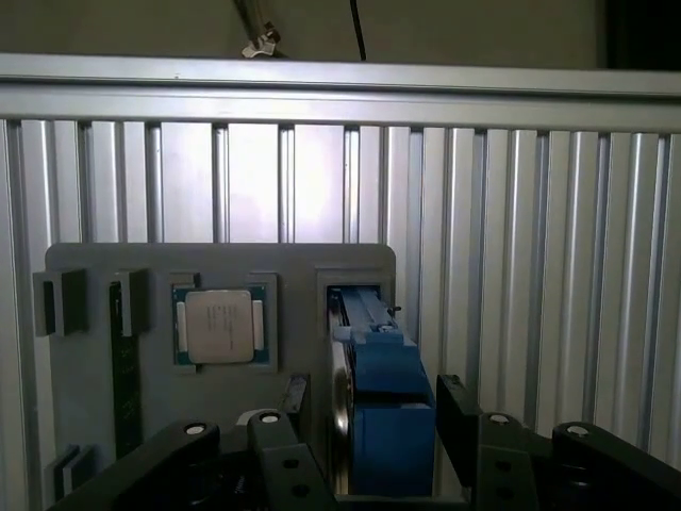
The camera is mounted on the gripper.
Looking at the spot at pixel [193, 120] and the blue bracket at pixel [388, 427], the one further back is the spot at pixel [193, 120].
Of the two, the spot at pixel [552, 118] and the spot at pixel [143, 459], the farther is the spot at pixel [552, 118].
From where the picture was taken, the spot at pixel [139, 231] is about 9.8 inches away.
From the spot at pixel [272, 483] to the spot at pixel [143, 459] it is 1.2 inches.
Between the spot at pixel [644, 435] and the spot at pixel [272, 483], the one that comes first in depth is the spot at pixel [272, 483].
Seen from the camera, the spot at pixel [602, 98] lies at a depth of 10.2 inches.
